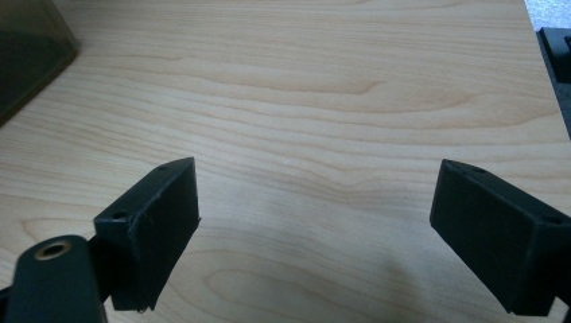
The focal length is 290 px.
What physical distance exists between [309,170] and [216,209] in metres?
0.048

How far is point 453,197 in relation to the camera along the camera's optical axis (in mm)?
85

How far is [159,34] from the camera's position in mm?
223

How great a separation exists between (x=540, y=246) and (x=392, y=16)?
0.639 feet

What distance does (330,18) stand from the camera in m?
0.216

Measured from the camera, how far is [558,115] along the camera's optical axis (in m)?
0.149

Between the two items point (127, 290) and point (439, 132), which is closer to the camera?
point (127, 290)

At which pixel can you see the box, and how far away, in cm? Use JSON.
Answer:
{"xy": [26, 54], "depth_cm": 18.3}

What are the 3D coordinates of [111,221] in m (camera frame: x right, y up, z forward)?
(-0.036, -0.013, 0.060)

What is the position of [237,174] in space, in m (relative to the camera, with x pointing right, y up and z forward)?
(-0.023, -0.007, 0.145)

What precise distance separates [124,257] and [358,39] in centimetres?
19.1

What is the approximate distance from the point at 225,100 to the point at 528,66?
0.180 metres

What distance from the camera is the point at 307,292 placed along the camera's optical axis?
0.367 feet

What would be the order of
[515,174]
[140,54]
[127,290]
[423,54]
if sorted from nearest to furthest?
[127,290]
[515,174]
[423,54]
[140,54]

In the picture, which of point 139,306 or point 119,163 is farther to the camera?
point 119,163

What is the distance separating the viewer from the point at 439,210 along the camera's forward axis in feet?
0.299

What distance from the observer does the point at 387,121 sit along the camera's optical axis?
15.6cm

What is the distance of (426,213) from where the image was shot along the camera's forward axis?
126 mm
